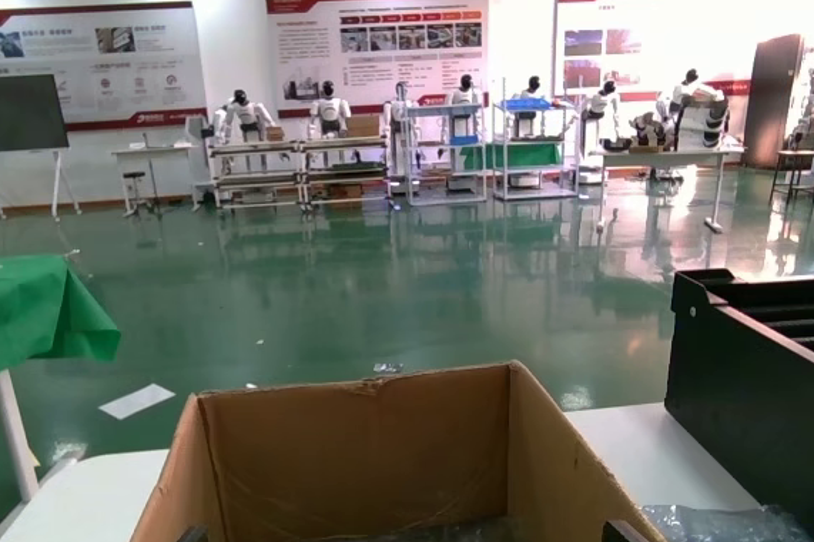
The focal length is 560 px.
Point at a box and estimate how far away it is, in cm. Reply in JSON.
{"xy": [281, 467], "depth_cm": 42.3}
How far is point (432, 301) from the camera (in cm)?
328.9
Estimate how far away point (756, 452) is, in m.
0.49
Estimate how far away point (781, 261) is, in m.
3.69
